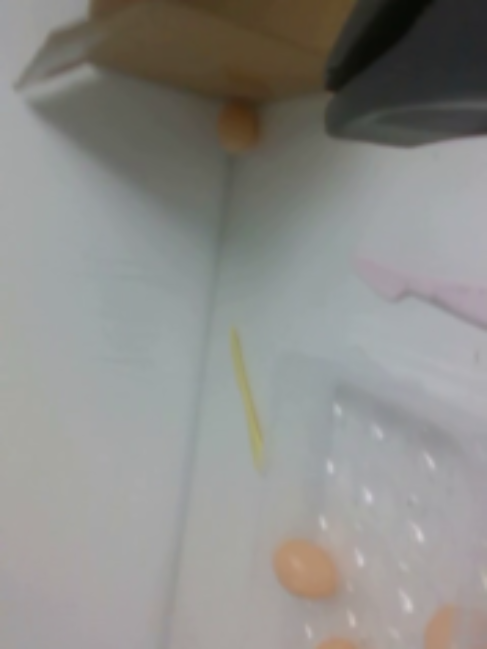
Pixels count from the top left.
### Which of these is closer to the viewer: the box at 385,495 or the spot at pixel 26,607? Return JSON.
{"result": "box at 385,495"}

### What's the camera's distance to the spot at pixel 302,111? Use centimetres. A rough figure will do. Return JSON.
{"result_cm": 58}

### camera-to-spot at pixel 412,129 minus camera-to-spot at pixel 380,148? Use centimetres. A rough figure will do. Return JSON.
{"result_cm": -36}

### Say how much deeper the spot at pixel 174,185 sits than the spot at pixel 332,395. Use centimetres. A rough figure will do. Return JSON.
{"result_cm": 14}

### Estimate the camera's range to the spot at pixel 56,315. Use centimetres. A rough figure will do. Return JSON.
{"result_cm": 63}

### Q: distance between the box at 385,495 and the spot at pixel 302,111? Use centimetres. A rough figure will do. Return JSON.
{"result_cm": 35}

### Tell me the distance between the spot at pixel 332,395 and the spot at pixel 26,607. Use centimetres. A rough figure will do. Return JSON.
{"result_cm": 42}

